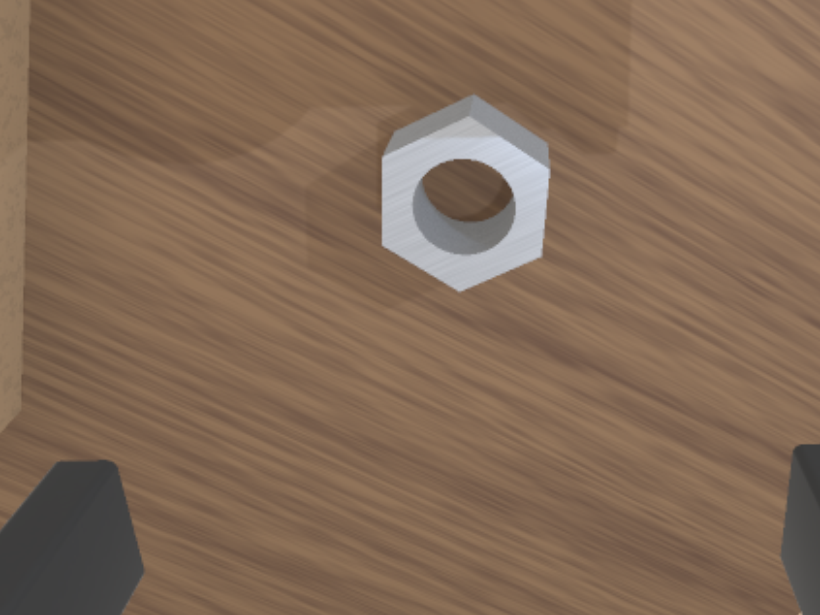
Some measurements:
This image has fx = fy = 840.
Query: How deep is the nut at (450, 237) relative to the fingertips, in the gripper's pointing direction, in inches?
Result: Estimated 4.5 in.
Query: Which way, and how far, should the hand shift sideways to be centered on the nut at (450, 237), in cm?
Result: For the nut at (450, 237): 1.1 cm to the left.
